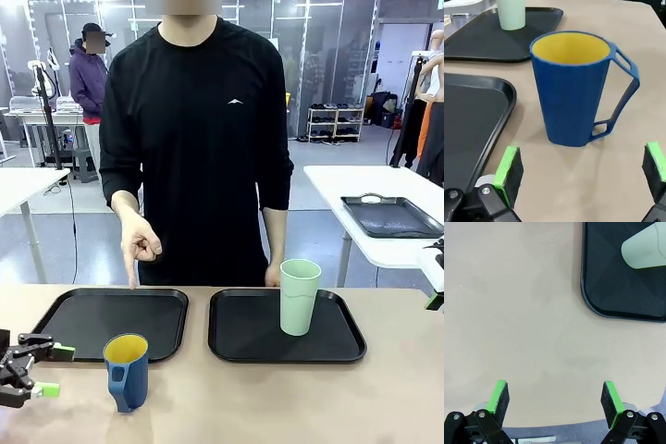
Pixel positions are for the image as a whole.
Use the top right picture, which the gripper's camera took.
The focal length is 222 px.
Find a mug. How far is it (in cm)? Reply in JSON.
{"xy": [574, 91], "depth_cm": 19.4}
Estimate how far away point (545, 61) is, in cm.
17.7
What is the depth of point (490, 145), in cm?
22.6
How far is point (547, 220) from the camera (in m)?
0.176
